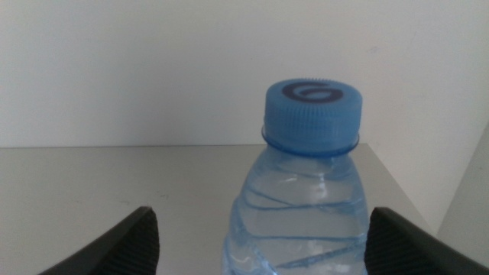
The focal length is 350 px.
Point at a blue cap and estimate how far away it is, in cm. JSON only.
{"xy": [313, 106], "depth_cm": 36.8}
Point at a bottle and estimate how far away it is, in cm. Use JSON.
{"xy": [299, 218], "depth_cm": 29.7}
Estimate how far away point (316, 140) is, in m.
0.382
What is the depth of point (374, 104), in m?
0.378
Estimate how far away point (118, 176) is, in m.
0.330
